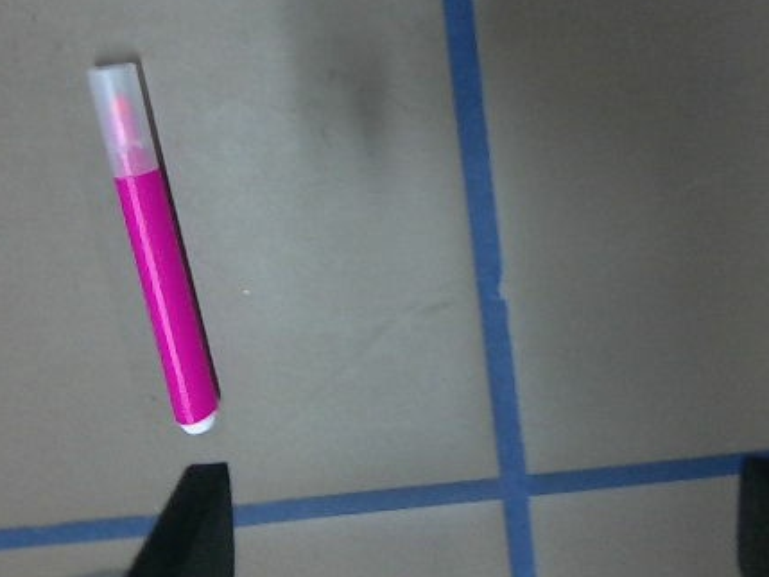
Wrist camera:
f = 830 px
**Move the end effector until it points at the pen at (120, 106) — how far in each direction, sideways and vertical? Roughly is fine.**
Adjust 0.11 m left and 0.07 m up.

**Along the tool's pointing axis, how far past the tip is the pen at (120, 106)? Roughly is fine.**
That'd be 0.12 m.

